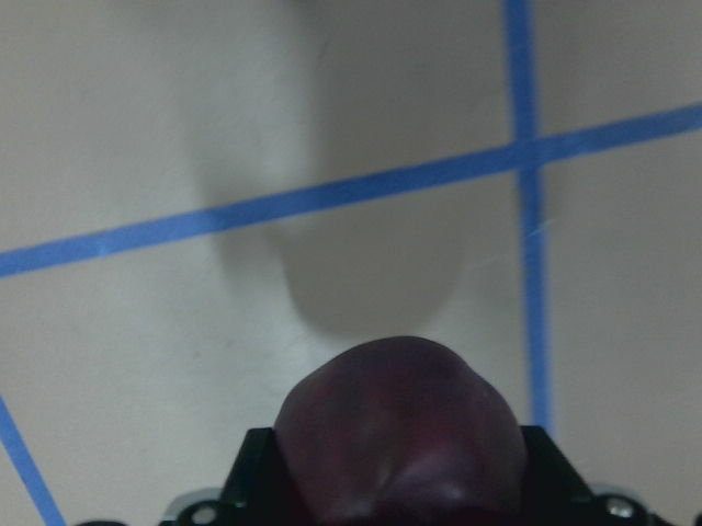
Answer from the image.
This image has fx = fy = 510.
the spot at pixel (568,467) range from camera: 12.3 centimeters.
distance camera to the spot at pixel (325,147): 19.4 centimeters.
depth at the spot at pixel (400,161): 19.7 centimeters.
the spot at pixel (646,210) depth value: 20.9 centimeters.
